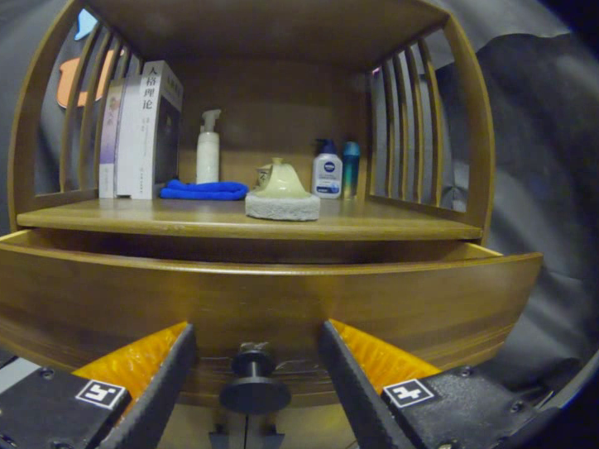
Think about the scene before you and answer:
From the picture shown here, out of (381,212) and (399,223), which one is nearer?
(399,223)

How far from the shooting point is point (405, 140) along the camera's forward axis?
16.89 inches

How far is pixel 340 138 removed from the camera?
56.5 centimetres

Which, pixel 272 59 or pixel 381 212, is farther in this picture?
pixel 272 59

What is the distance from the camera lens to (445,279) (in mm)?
159

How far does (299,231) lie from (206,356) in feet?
0.43

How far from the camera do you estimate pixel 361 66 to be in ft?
1.68

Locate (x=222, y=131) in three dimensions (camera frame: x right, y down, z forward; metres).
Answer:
(-0.158, -0.225, 0.514)

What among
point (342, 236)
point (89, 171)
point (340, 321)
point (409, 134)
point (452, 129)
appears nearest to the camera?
point (340, 321)

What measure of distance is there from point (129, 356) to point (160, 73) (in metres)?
0.44

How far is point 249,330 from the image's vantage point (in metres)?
0.14

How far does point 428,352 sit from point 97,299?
242 mm

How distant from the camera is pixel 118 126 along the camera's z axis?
0.32 m

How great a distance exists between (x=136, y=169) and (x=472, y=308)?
1.516 feet

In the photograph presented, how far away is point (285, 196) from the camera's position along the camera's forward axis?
23.7 centimetres

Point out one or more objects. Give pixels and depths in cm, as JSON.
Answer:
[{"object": "pale bell-shaped ornament", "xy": [282, 194], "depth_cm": 23.7}, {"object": "white pump bottle", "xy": [208, 148], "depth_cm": 47.2}, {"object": "folded blue cloth", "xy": [205, 189], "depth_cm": 39.7}]

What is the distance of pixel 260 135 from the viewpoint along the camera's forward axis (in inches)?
20.93

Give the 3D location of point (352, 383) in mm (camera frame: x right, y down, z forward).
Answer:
(25, 73, 88)
